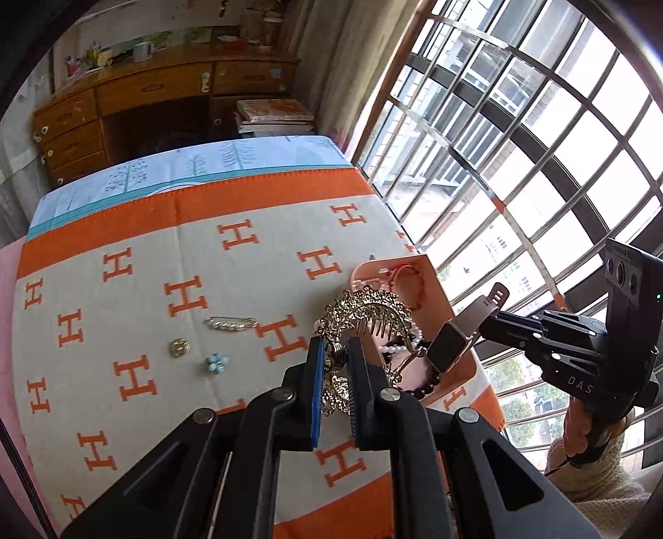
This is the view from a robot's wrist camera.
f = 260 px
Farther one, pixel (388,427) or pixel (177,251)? Pixel (177,251)
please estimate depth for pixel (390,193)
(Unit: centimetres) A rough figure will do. 91 centimeters
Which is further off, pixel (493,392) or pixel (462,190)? Pixel (462,190)
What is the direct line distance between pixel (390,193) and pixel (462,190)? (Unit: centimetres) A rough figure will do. 33 centimeters
